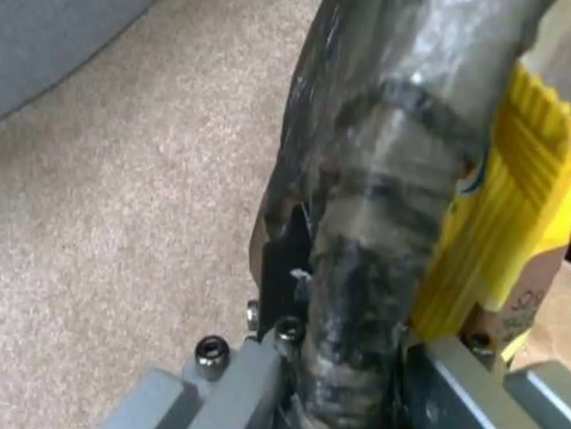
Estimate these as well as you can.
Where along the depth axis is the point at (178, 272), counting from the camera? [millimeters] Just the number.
322

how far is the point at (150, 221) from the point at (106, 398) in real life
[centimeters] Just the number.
11.4

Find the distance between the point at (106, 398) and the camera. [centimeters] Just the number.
29.2

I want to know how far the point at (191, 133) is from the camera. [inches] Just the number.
13.8

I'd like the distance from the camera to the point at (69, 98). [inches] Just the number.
13.7

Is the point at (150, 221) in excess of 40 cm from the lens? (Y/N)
N.

